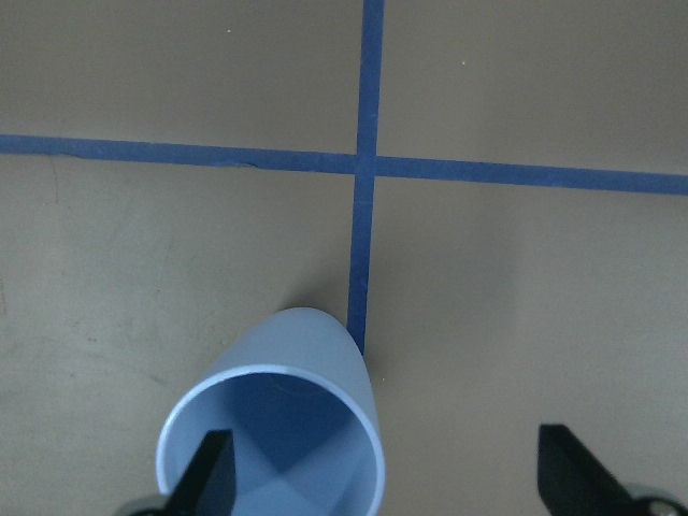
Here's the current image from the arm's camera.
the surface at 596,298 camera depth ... 25.9 centimeters
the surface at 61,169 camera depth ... 25.5 centimeters
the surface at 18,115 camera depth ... 25.0 centimeters
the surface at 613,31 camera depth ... 23.4 centimeters
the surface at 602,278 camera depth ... 25.7 centimeters
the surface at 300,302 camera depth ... 26.5 centimeters
